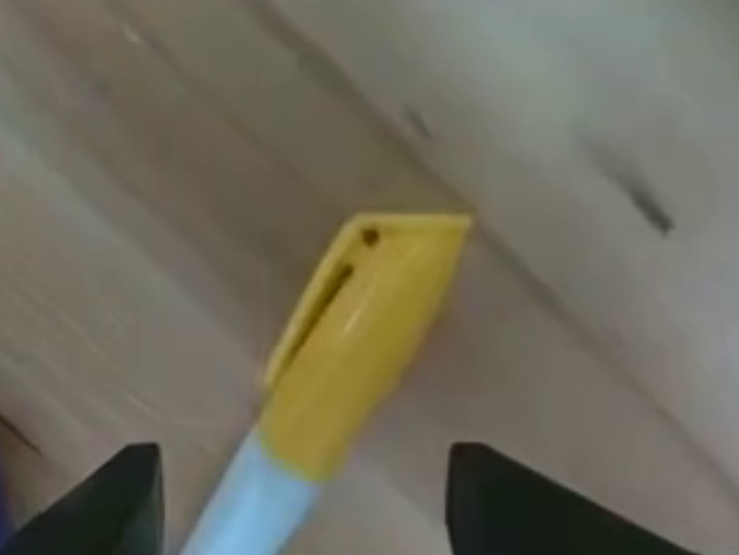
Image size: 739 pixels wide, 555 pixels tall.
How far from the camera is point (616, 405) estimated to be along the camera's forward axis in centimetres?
12.7

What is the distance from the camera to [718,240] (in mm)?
121

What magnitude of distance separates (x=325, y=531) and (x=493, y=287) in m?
0.044

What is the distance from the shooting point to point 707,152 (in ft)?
0.385

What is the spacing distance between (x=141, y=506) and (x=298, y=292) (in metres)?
0.042

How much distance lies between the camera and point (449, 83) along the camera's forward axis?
0.112m

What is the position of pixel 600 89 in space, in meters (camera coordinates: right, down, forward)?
(0.027, -0.022, 0.114)

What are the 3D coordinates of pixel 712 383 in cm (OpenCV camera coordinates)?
(4.5, 1.4, 12.7)

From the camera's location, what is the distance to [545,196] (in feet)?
0.386

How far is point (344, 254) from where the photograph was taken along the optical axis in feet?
0.371

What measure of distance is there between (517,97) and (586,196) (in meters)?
0.016

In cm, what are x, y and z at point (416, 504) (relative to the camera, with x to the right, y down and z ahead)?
(0.6, 3.3, 13.0)

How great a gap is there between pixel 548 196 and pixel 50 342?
6.9 cm

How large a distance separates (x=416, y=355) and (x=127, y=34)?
0.056 m

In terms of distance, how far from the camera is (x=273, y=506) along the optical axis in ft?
0.385

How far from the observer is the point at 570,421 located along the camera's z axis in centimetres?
12.8

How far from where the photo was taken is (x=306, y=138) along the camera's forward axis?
113 mm
